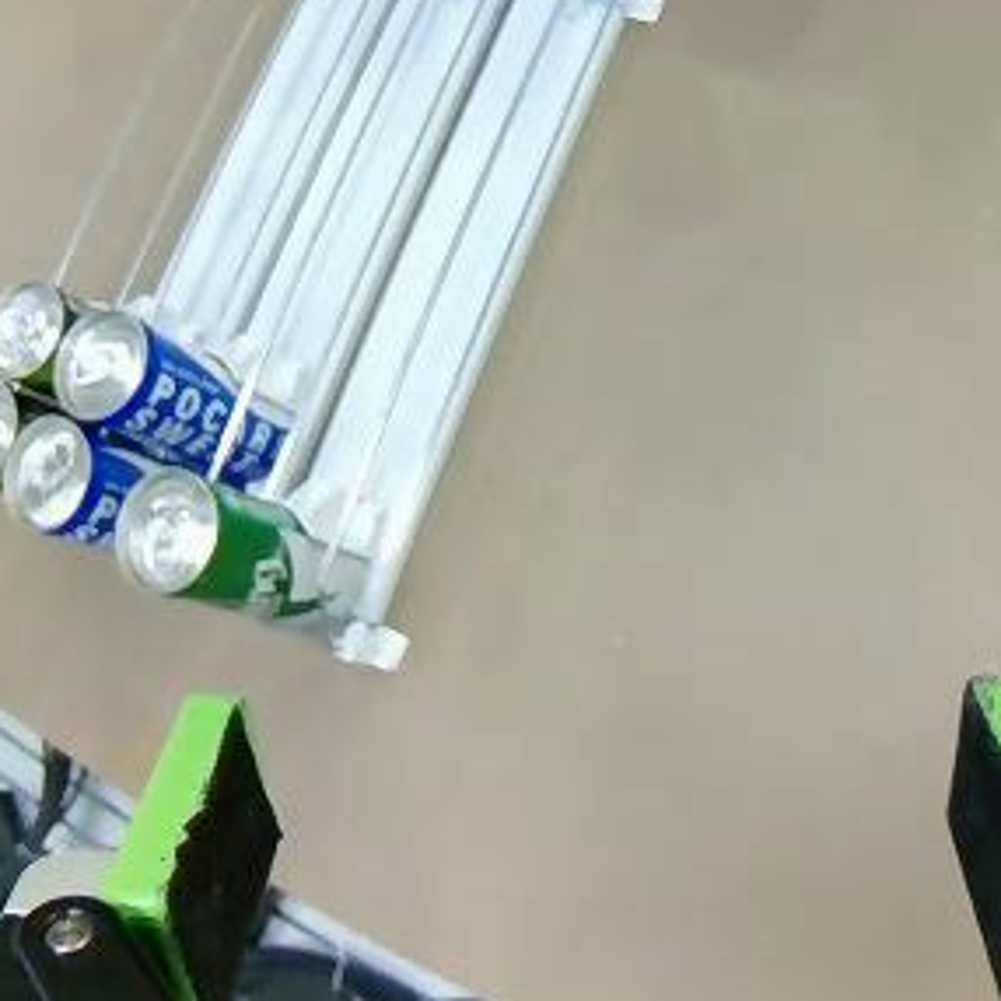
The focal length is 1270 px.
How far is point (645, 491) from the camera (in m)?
0.589
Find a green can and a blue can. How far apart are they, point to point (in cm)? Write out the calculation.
Green can: at (204, 544), depth ≈ 48.2 cm
Blue can: at (127, 379), depth ≈ 52.0 cm
Difference in the image plane ≈ 8.0 cm
Depth difference = 52.0 - 48.2 = 3.8 cm
Total distance = √(difference in the image plane² + depth difference²) = √(8.0² + 3.8²) = 8.9 cm
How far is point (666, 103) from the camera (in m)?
0.652
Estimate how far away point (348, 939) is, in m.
0.692
